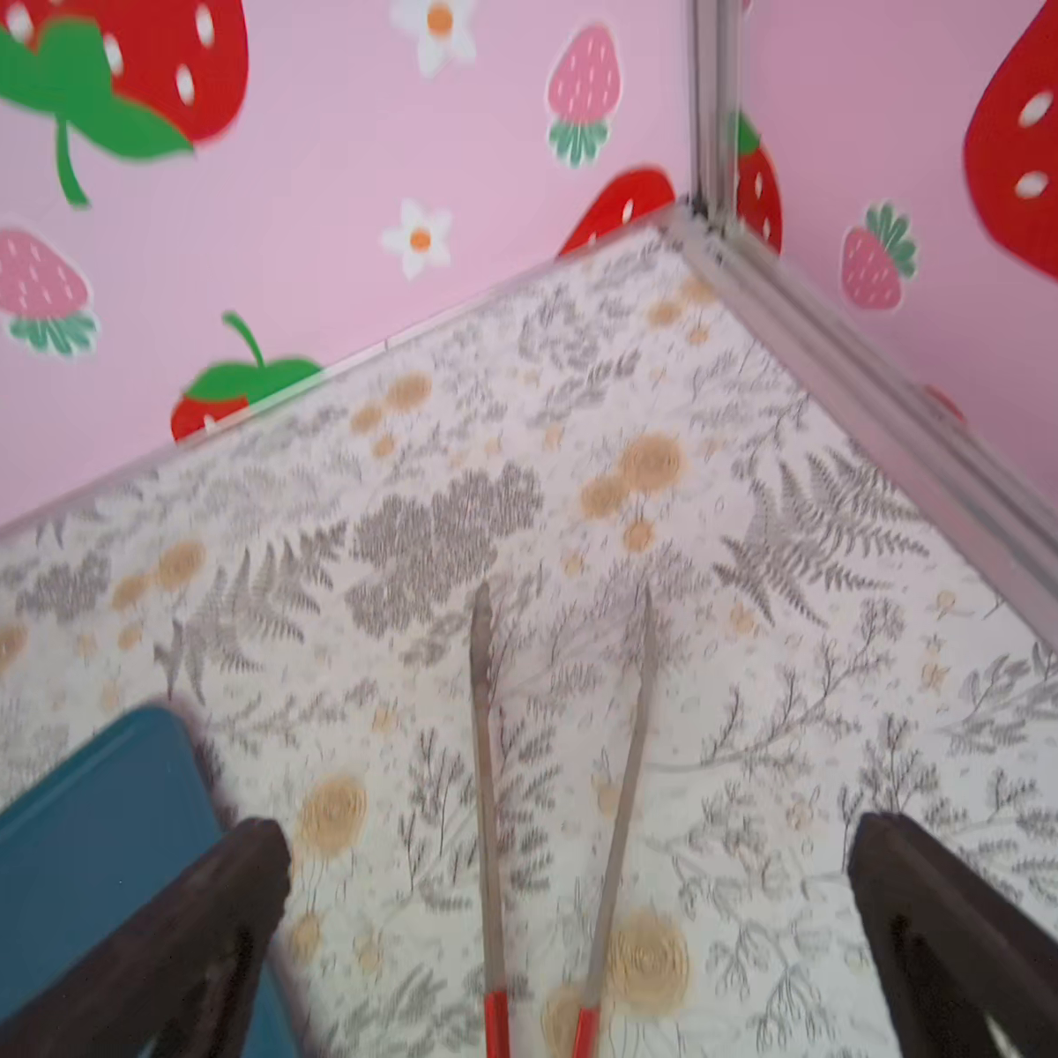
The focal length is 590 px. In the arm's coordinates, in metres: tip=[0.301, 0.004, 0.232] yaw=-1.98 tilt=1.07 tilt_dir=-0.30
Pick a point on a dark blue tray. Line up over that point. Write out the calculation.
Dark blue tray: pixel (94, 839)
Spot straight below the gripper: (661, 926)
Offset right in the image ≈ -0.336 m
Offset up in the image ≈ 0.042 m
Image right, in the arm's axes = (cos(yaw), sin(yaw)) = (cos(-1.98), sin(-1.98)) = (-0.398, -0.917)
Image up, in the arm's axes = (-sin(yaw), cos(yaw)) = (0.917, -0.398)
Move = offset right × image right + offset up × image up = -0.336 × (-0.398, -0.917) + 0.042 × (0.917, -0.398) = (0.172, 0.291) m
Target = tip + move = (0.301, 0.004) + (0.172, 0.291) = (0.473, 0.295) m
Length of the move = √(0.172² + 0.291²) = 0.338 m
Lined up already (within 0.02 m)? 0.338 ≥ 0.02, so no
